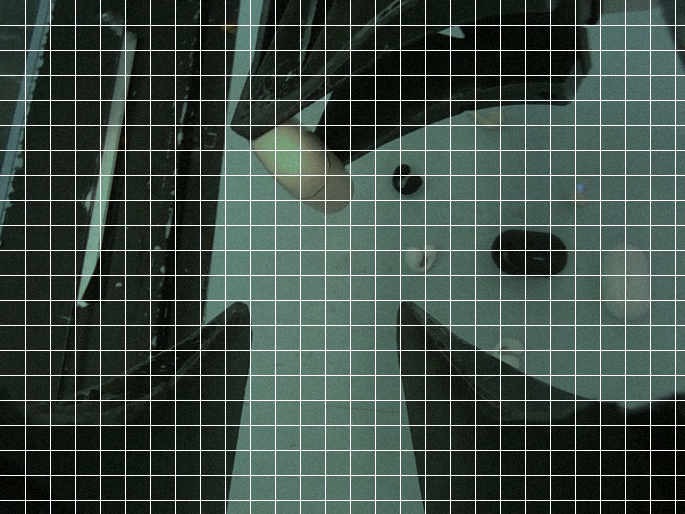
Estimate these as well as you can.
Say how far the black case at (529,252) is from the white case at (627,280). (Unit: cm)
9.4
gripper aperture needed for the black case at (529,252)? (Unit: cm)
3.8
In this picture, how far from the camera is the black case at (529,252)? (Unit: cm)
37.9
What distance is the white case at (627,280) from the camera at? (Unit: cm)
39.0
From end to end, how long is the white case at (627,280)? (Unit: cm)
6.6
